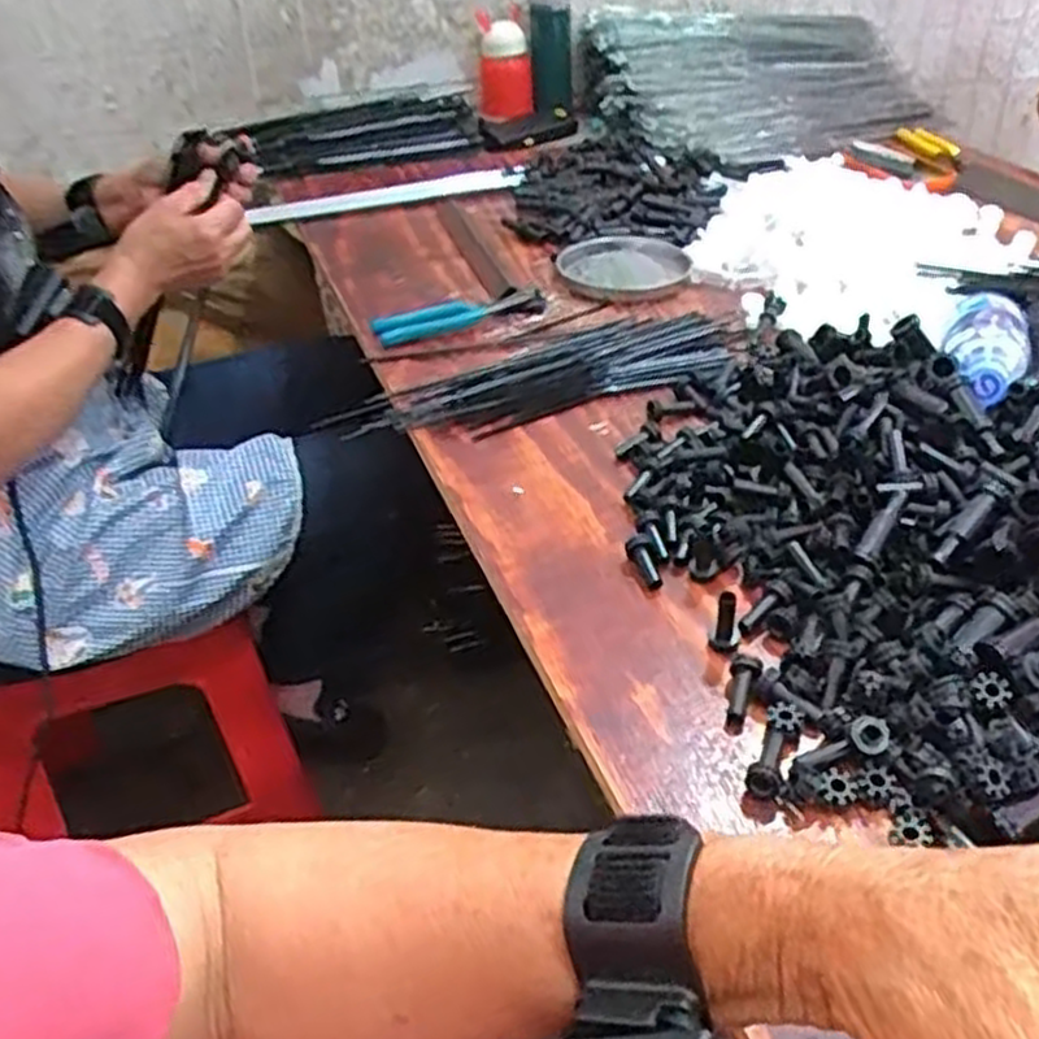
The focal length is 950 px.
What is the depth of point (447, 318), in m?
0.885
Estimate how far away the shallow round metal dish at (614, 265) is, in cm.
98.9
